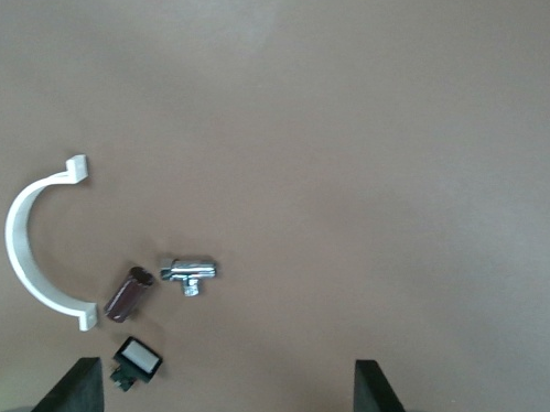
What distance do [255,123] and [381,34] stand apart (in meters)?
0.14

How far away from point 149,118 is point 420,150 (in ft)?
0.89

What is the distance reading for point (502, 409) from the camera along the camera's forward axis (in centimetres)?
47.0

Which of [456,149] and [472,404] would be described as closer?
[456,149]

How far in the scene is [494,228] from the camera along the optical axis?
426 mm

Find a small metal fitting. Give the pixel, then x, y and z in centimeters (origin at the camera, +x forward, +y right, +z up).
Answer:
[191,274], at (45.1, -9.0, -7.4)

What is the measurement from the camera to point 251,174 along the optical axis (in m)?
0.44

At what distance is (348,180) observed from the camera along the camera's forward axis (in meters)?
0.43

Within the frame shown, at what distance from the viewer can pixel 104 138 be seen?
44.5 centimetres

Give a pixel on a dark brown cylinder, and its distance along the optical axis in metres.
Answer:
(128, 295), 0.458 metres

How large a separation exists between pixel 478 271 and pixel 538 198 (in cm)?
8.8

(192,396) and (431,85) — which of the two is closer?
(431,85)

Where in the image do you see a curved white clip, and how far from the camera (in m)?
(19, 244), 0.471 m

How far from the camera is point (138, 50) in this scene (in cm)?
42.1

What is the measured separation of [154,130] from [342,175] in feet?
0.64

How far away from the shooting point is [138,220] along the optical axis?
46.2cm

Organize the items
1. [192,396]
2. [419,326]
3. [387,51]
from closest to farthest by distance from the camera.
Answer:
1. [387,51]
2. [419,326]
3. [192,396]

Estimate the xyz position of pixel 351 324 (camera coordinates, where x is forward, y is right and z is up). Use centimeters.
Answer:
(46.4, 8.2, -12.9)

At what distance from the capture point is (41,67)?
1.424 ft

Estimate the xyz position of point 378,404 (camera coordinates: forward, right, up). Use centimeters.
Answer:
(11.9, 2.9, -5.6)
